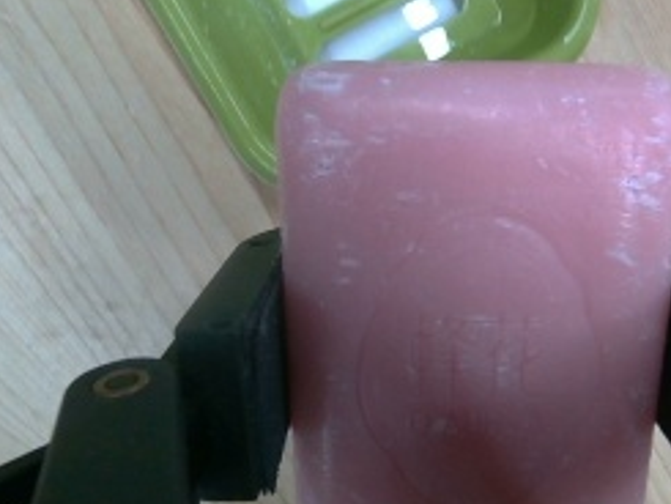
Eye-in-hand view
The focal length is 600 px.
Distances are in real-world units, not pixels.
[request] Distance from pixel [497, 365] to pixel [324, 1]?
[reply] 10.9 centimetres
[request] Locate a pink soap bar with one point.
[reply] [480, 335]
